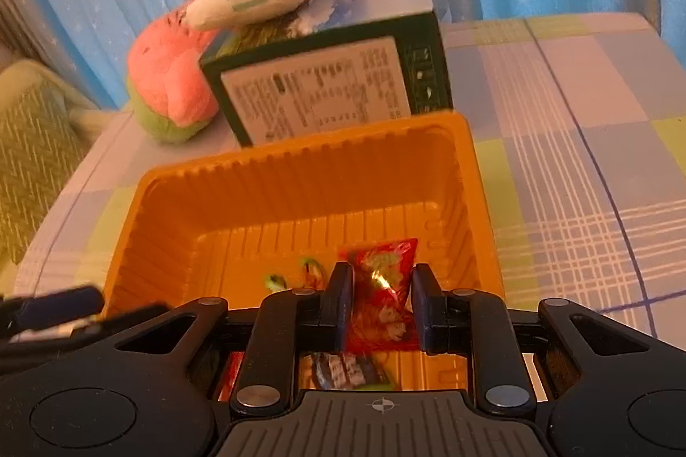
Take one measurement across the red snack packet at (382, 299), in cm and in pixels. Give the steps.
True size ≈ 3.7 cm
Opposite edges: (378, 243), (387, 352)
Size in pixels = √((387 − 378)² + (352 − 243)²) = 109 px
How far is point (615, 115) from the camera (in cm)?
35.0
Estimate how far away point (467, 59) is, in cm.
46.1
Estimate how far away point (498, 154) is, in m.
0.352
